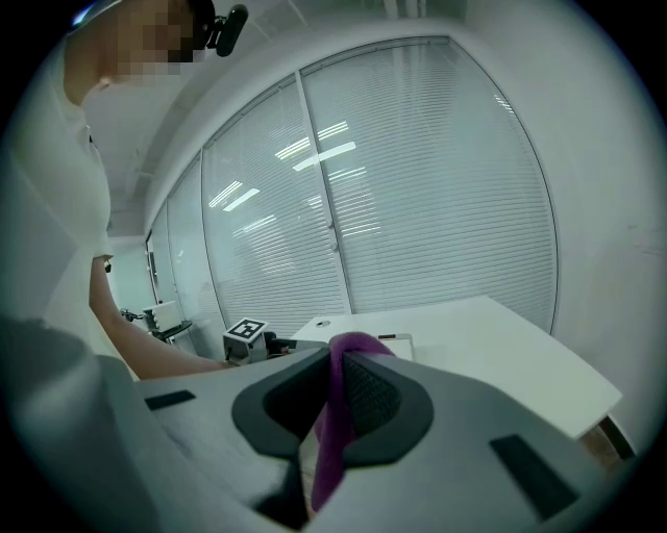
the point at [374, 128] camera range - 23.0 inches
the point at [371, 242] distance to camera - 26.8 inches
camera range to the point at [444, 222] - 22.0 inches
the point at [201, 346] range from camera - 57.9 inches
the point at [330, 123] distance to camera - 25.4 inches
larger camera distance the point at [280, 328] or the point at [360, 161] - The point at [280, 328]
